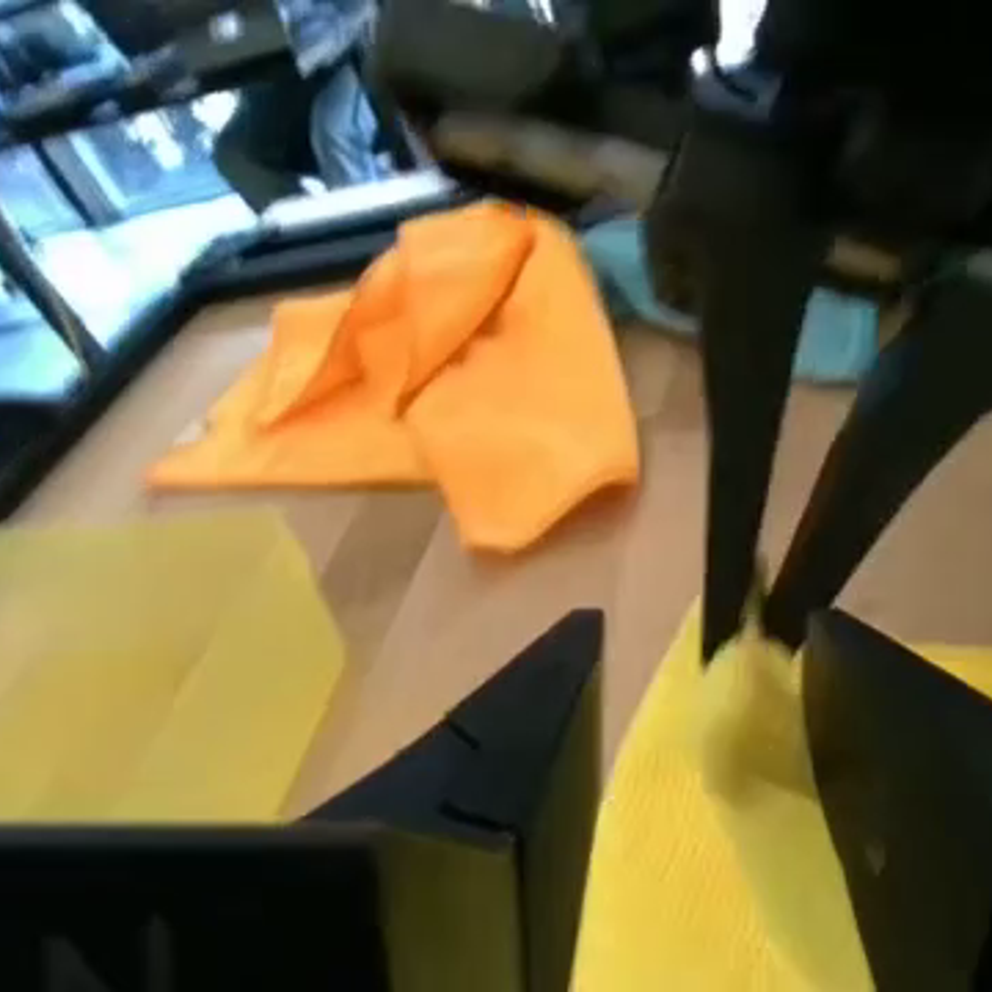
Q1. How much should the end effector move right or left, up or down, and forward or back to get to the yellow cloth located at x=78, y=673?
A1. Left by 0.251 m / down by 0.148 m / forward by 0.244 m

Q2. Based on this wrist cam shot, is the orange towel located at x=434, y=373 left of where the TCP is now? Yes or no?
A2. Yes

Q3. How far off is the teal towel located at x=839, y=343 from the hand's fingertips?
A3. Approximately 0.309 m

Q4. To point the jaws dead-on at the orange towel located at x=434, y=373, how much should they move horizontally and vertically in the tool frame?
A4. Left by 0.112 m / down by 0.041 m

